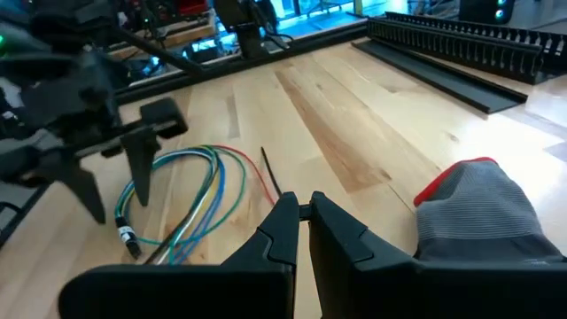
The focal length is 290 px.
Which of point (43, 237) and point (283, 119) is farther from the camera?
point (283, 119)

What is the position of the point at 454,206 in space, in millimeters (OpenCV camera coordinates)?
(111, 31, 184)

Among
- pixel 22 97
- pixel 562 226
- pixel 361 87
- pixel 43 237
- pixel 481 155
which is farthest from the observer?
pixel 361 87

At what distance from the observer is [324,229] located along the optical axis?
0.08 m

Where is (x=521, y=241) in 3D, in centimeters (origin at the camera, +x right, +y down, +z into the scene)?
(13.7, 4.8, 16.3)

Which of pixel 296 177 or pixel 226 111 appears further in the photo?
pixel 226 111

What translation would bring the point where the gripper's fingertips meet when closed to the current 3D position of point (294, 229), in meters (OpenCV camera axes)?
(-0.008, 0.000, -0.035)

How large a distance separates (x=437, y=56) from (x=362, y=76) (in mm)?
129

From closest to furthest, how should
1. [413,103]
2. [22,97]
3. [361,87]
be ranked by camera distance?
[22,97] < [413,103] < [361,87]

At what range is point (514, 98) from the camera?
1.107ft

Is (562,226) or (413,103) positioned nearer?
(562,226)

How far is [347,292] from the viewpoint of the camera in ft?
0.20

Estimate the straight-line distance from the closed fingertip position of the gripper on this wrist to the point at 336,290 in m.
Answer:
0.04

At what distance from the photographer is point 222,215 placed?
0.933ft

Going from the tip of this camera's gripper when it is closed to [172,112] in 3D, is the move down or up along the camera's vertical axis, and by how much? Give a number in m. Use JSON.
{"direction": "up", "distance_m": 0.068}

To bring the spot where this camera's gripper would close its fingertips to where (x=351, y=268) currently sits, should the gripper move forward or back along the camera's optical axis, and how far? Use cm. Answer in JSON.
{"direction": "back", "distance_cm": 5.1}

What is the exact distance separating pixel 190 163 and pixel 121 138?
9.6 centimetres

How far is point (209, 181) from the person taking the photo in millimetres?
337

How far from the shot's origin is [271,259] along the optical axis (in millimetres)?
60

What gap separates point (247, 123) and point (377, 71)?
24.3cm

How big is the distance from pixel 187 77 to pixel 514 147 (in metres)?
0.59

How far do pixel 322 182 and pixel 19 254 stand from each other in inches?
12.88

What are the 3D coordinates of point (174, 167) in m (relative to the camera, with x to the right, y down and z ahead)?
(-0.144, 0.012, 0.379)

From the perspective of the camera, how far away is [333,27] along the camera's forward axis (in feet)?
2.22

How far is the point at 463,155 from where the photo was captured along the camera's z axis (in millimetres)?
283

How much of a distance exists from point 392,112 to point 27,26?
411mm

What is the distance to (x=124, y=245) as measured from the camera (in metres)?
0.28
